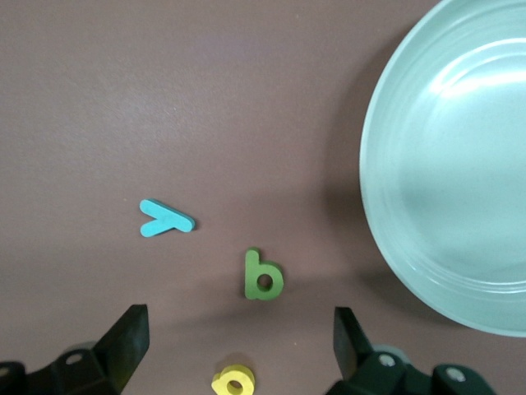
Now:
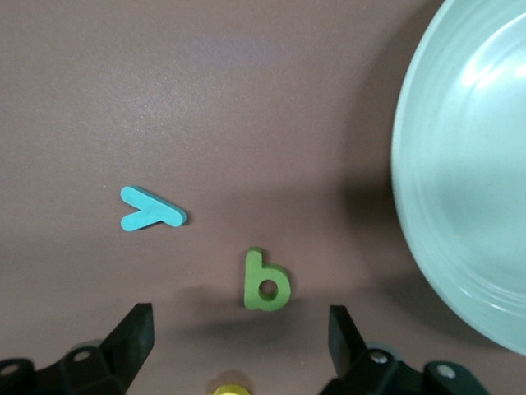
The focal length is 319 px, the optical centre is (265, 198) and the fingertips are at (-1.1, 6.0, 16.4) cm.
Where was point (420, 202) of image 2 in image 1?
[386, 205]
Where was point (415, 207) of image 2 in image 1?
[381, 211]
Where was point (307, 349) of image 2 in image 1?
[299, 332]
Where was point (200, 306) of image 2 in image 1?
[207, 298]
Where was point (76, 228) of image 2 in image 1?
[102, 235]
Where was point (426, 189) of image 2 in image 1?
[392, 194]
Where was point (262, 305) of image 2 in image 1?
[260, 295]
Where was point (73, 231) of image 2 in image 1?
[99, 238]
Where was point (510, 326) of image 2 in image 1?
[464, 306]
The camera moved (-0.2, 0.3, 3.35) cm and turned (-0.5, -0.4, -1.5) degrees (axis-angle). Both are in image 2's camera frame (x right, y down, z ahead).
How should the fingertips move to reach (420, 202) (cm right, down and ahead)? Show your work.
In image 1: (386, 205)
Lens distortion: small
Without the rotation = (386, 205) rotated by (0.5, 0.4, 1.5) degrees = (388, 205)
Shift in x = 388 - 420 = -32 px
Pixels from centre = 388 - 265 = 123 px
Depth = (focal length * move right - pixels from centre * move ahead) / shift = (319 * (-0.2) - 123 * 3.35) / (-32) = (-63.8 - 412.05) / (-32) = -475.85 / (-32) = 14.9 cm
Right of the camera = (x - centre x) * depth / focal length = (420 - 265) * 14.9 / 319 = 7.2 cm
Down from the camera = (y - centre y) * depth / focal length = (202 - 198) * 14.9 / 319 = 0.2 cm
Offset = (right, down, depth) - fingertips = (7.2, 0.2, 14.9) - (-1.1, 6.0, 16.4) = (8.3, -5.8, -1.5) cm
Would the fingertips close on that exact spot? no
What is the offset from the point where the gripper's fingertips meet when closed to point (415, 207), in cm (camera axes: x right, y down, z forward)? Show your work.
In image 1: (381, 211)
Lens distortion: small
Without the rotation = (381, 211) rotated by (0.5, 0.4, 1.5) degrees = (383, 211)
Shift in x = 383 - 415 = -32 px
Pixels from centre = 383 - 265 = 118 px
Depth = (focal length * move right - pixels from centre * move ahead) / shift = (319 * (-0.2) - 118 * 3.35) / (-32) = (-63.8 - 395.3) / (-32) = -459.1 / (-32) = 14.3 cm
Right of the camera = (x - centre x) * depth / focal length = (415 - 265) * 14.3 / 319 = 6.7 cm
Down from the camera = (y - centre y) * depth / focal length = (207 - 198) * 14.3 / 319 = 0.4 cm
Offset = (right, down, depth) - fingertips = (6.7, 0.4, 14.3) - (-1.1, 6.0, 16.4) = (7.8, -5.6, -2.1) cm
Would the fingertips close on that exact spot? no
